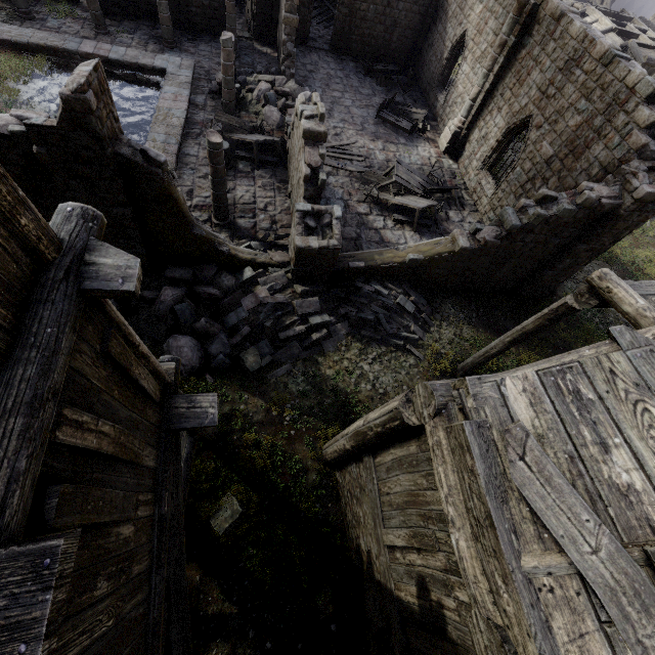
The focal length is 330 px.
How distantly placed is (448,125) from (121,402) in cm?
2084

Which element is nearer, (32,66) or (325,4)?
(32,66)

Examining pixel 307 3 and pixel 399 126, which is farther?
pixel 307 3

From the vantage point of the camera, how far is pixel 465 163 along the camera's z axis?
58.1 ft

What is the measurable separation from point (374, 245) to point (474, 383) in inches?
415

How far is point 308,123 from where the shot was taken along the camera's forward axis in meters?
10.2

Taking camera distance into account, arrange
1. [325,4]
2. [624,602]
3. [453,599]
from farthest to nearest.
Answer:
1. [325,4]
2. [453,599]
3. [624,602]

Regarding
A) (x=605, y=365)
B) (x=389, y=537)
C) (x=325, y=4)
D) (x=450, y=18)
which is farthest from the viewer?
(x=325, y=4)

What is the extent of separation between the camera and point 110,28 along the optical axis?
18422 millimetres

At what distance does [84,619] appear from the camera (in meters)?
2.18

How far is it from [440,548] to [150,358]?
4308 millimetres

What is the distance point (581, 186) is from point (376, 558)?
11.9 meters

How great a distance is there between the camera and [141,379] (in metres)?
3.40

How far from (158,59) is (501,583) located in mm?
24083

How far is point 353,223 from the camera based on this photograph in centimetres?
1420

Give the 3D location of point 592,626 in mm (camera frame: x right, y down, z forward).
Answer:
(2311, 2615, 2861)

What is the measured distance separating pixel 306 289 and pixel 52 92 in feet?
52.6

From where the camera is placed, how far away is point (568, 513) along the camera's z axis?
313 centimetres

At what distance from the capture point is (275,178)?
14680 mm

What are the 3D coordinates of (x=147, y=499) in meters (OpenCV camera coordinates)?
(-1.96, 1.88, 3.57)

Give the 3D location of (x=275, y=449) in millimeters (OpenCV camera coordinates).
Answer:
(-1334, 3157, 8453)

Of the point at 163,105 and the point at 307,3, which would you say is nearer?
the point at 163,105

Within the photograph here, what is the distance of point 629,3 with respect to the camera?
74.7m
